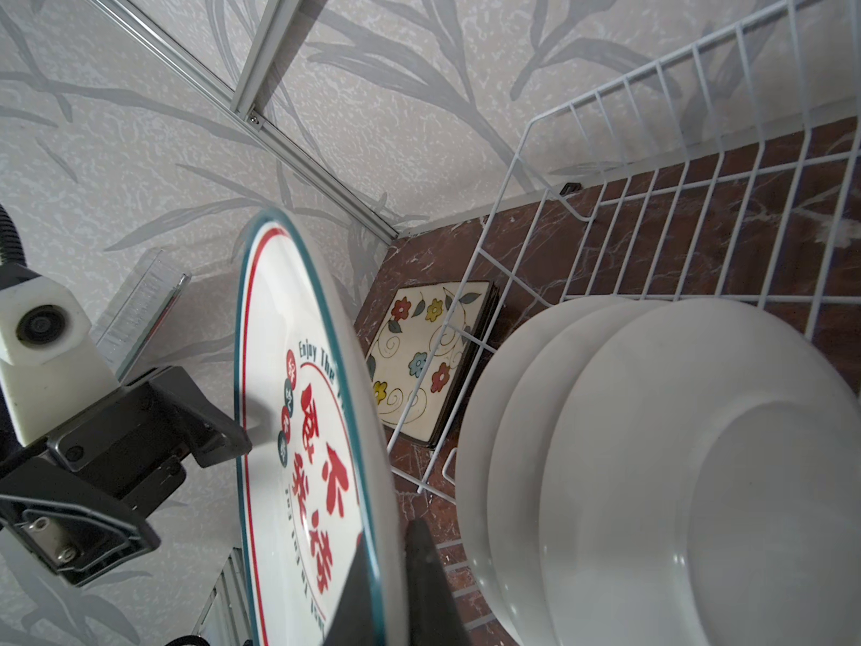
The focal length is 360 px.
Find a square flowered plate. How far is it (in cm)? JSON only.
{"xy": [402, 348], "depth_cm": 55.0}
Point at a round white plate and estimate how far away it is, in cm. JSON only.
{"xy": [721, 530], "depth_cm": 14.0}
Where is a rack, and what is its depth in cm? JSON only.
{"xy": [735, 128], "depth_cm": 35.9}
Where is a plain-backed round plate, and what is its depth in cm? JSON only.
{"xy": [502, 373], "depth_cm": 19.4}
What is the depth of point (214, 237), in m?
0.71
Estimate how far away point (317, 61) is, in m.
0.54
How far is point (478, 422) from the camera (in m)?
0.19
